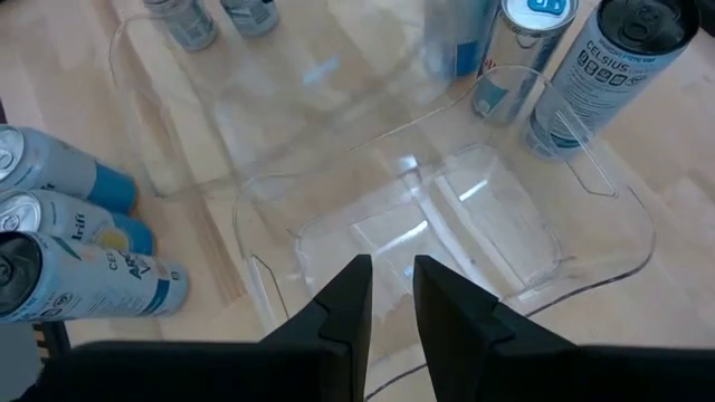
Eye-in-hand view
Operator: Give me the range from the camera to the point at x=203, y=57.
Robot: 44.4cm
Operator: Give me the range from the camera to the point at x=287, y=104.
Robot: 40.9cm
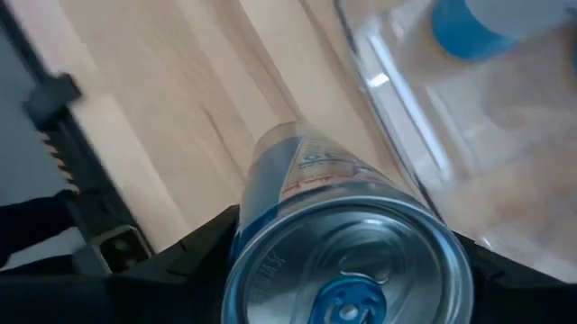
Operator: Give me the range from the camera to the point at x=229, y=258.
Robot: 7.6cm
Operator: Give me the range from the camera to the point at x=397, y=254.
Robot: 7.1cm
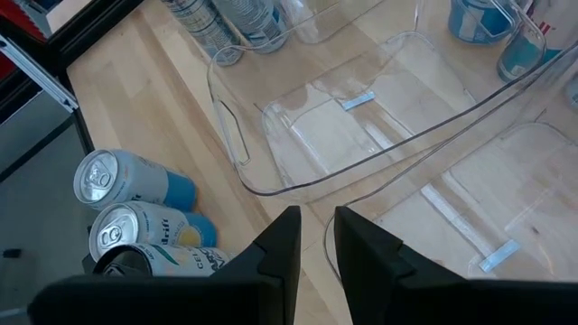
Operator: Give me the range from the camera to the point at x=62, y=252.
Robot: 158.6cm
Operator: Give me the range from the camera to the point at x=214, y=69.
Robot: 43.8cm
